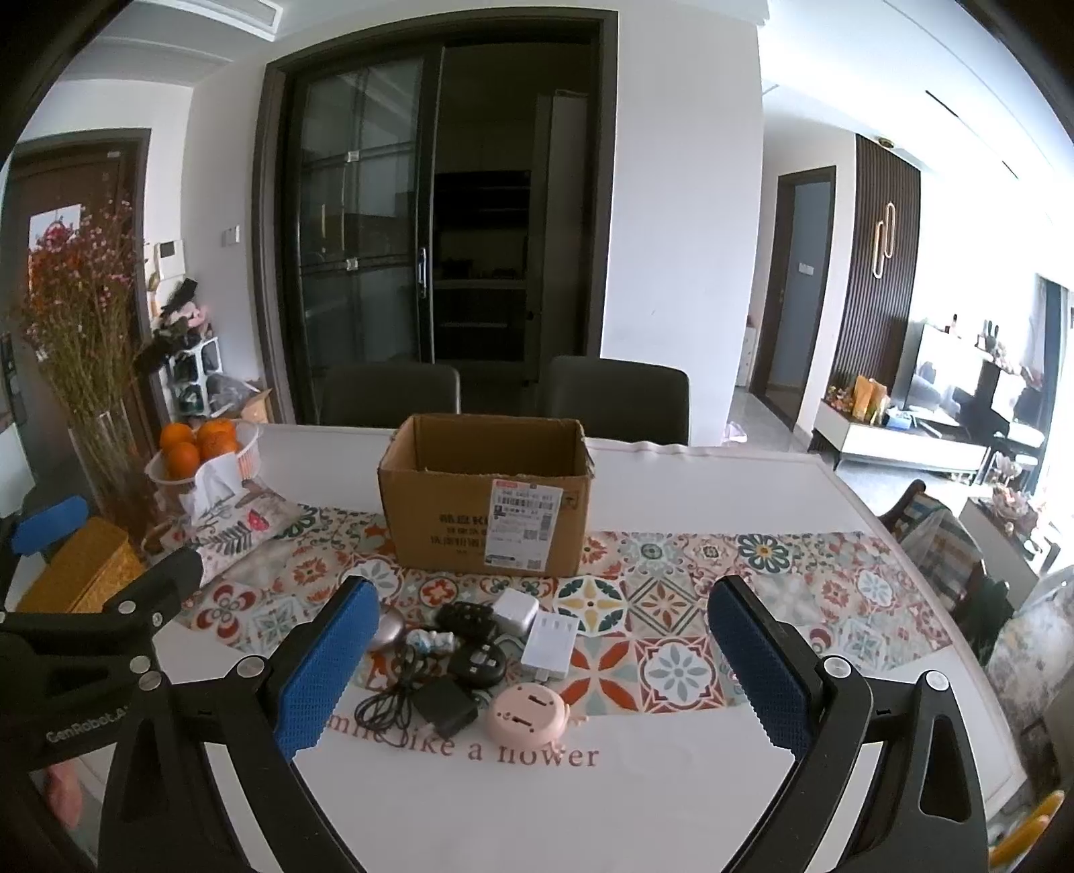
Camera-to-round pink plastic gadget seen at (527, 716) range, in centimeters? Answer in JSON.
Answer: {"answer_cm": 31.4}
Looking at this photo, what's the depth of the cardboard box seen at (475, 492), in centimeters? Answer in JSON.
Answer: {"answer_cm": 44.6}
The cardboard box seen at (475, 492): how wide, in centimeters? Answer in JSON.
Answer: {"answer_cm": 23.6}
